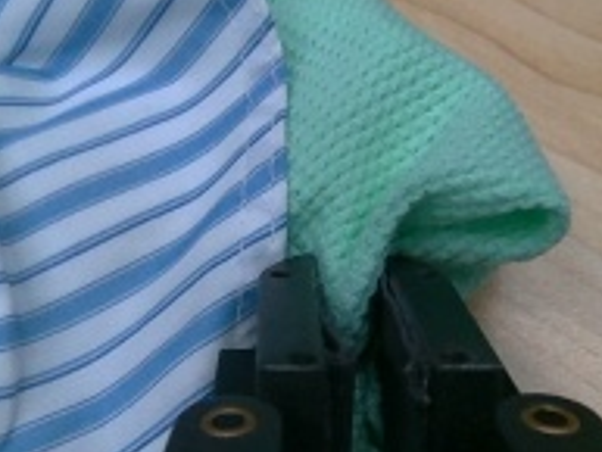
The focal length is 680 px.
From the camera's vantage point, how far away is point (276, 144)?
0.11 metres

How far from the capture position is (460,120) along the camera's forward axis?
9.7 cm

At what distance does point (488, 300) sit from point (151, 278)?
0.05m

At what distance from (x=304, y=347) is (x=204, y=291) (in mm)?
28

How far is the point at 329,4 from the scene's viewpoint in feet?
0.38

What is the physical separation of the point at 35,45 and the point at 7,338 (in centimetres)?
5.7

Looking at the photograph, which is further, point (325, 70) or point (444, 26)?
point (444, 26)

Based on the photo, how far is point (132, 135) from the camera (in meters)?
0.11

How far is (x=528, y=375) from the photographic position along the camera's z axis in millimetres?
114

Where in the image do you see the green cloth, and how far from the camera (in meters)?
[410, 157], 0.096 meters

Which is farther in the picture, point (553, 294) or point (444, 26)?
point (444, 26)

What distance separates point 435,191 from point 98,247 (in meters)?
0.05

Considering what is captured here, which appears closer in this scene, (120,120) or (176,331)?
(176,331)

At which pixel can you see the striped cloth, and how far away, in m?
[51, 157], 0.108 m

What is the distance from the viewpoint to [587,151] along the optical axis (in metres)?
0.13

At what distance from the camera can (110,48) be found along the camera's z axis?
0.396 ft

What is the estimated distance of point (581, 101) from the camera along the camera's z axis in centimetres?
13.8

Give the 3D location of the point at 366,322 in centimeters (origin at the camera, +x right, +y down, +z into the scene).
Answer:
(0.9, 1.3, 9.3)

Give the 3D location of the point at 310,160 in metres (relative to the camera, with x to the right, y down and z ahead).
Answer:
(0.001, -0.010, 0.103)
